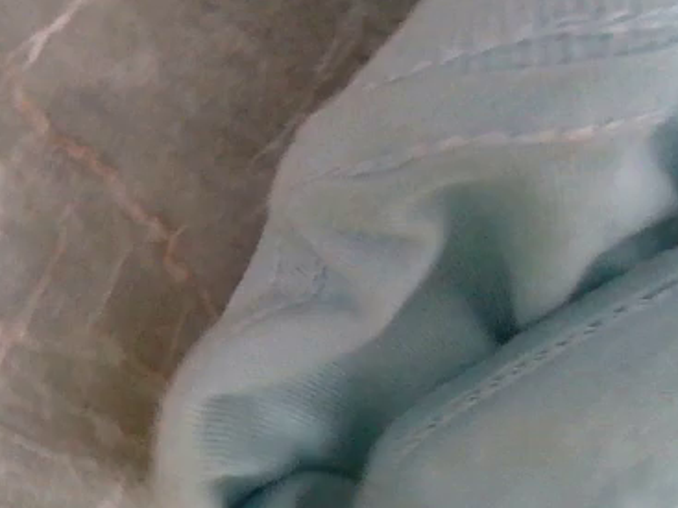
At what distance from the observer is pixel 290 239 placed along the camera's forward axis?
7.1 centimetres

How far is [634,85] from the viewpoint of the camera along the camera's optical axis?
2.54 inches

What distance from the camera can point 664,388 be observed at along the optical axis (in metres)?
0.070

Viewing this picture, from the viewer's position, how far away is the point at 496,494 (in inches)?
2.75

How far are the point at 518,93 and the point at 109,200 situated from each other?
0.045m

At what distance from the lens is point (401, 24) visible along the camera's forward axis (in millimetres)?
77

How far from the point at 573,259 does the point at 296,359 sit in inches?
1.10

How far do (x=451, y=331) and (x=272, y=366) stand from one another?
19mm

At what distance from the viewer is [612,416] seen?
0.228 feet

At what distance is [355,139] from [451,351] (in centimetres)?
2.4

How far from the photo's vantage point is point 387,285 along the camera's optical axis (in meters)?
0.069

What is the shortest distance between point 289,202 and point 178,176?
18 millimetres

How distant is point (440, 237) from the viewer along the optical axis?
0.071 m

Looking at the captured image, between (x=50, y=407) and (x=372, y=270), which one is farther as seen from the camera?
(x=50, y=407)

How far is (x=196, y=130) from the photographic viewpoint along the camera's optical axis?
0.260 feet

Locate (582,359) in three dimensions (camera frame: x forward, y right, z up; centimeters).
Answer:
(7.0, 2.3, -1.0)

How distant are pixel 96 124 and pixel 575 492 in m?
0.061

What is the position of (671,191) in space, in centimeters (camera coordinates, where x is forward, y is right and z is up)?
(7.9, 3.4, 0.6)

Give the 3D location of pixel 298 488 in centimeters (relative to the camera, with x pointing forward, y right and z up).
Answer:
(7.5, -0.4, -2.5)

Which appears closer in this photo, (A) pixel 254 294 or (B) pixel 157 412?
(A) pixel 254 294

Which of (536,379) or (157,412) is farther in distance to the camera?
(157,412)
